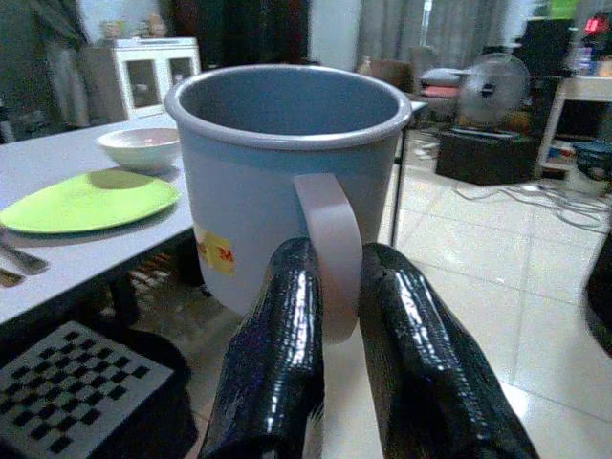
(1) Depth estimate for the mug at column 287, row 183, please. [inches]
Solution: about 4.3 inches
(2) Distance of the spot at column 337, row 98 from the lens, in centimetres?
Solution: about 16.4 centimetres
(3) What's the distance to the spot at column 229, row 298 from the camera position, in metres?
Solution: about 0.145 metres
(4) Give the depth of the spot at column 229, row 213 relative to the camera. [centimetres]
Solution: about 12.3 centimetres
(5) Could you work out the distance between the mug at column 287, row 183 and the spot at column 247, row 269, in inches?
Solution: about 1.5 inches
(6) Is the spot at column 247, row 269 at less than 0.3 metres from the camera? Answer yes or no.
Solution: yes
